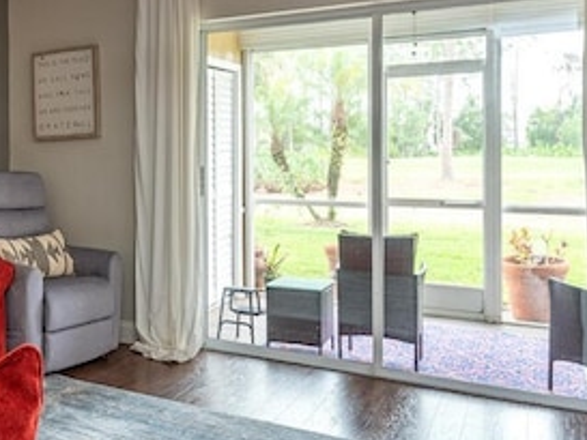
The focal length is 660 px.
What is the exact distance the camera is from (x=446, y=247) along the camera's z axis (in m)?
4.03

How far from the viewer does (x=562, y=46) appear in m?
3.67

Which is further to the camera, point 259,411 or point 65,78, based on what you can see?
point 65,78

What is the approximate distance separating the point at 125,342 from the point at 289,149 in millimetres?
1738

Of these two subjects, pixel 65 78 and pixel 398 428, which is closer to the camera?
pixel 398 428

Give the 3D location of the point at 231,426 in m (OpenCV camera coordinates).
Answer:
(-0.32, 0.96, 3.24)

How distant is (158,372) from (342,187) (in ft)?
5.17

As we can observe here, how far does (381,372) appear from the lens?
4095mm

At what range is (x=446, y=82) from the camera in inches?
154

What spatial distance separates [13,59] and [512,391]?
397cm

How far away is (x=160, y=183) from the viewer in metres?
4.26

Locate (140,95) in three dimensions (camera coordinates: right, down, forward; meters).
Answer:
(-1.02, -0.83, 4.25)

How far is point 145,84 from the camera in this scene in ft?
13.9

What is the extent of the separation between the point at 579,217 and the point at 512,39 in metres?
0.98

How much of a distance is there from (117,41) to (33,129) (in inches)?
38.9

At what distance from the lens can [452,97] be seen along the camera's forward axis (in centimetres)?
391

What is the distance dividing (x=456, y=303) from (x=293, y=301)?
3.11 feet

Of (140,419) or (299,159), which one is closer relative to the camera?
(140,419)

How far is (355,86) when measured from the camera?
408 centimetres

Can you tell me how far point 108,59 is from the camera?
4432 millimetres

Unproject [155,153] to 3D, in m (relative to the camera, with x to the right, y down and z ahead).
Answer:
(-0.92, -0.44, 4.28)
